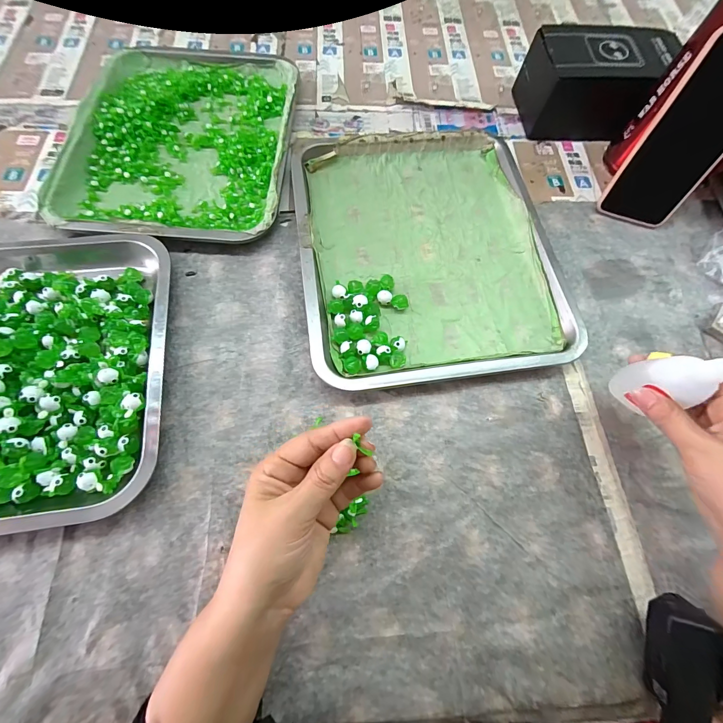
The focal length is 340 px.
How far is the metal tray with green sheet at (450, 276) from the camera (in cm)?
36.5
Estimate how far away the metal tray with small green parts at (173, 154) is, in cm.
41.1
